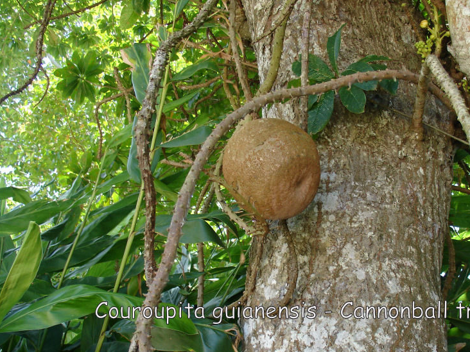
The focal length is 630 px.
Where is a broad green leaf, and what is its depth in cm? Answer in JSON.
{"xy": [77, 310], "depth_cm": 125.7}
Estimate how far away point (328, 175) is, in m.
1.322
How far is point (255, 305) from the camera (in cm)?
130.4
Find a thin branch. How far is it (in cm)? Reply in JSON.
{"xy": [305, 63], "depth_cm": 135.3}
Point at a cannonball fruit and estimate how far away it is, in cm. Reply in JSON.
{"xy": [273, 167], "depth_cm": 114.8}
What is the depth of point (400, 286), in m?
1.242
